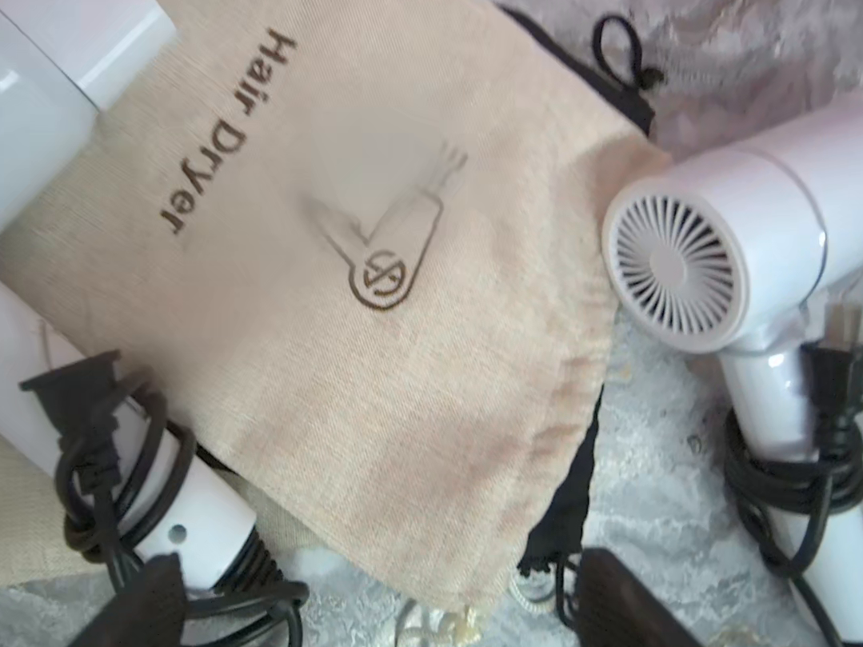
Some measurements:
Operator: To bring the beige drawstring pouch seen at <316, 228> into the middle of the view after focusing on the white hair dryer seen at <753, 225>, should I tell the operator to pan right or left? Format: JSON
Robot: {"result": "left"}
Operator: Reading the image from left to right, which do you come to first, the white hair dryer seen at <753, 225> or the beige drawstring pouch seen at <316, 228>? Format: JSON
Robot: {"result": "the beige drawstring pouch"}
